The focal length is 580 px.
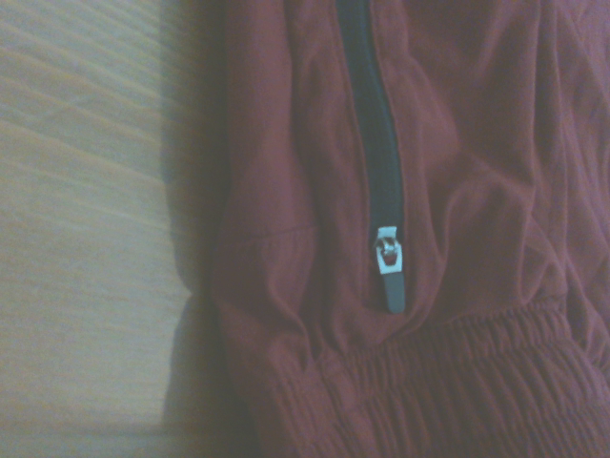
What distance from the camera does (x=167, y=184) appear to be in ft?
0.418

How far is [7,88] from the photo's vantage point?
0.106 metres

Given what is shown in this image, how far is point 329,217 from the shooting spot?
13.3 centimetres

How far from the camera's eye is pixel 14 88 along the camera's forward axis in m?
0.107

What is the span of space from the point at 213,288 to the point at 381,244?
41 mm

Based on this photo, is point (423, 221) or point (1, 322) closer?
point (1, 322)

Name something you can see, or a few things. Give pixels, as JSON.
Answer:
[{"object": "gathered waistband", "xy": [428, 392]}]

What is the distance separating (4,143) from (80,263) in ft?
0.084

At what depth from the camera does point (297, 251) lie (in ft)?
0.431

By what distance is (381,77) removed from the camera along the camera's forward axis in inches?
5.67

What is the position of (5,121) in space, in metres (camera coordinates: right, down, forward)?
(-0.054, -0.019, 0.105)

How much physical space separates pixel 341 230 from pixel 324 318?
2.1 centimetres

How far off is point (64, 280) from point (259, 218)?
4.1cm

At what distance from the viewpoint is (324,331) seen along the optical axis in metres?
0.137

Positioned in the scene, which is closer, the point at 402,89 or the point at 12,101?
the point at 12,101

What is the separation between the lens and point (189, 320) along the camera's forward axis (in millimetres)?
128

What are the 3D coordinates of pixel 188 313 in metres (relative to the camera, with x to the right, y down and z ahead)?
(-0.026, 0.019, 0.128)
